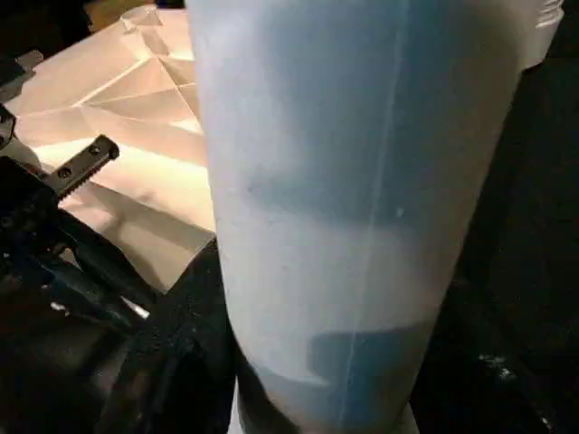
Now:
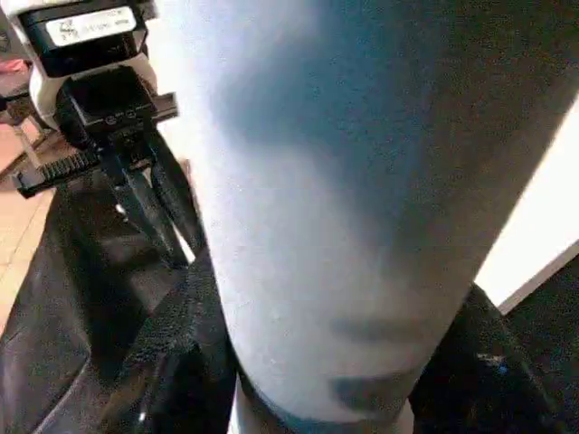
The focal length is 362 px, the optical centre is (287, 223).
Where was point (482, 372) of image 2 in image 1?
on the gripper
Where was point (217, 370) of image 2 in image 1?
on the gripper
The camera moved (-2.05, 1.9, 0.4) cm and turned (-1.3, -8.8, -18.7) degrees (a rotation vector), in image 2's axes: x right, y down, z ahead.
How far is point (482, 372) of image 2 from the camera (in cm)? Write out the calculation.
Match in image 1: it moves with the camera, so can't triangulate
Depth ≈ 6.5 cm
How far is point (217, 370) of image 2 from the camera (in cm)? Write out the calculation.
Match in image 1: it moves with the camera, so can't triangulate
Depth ≈ 7.2 cm
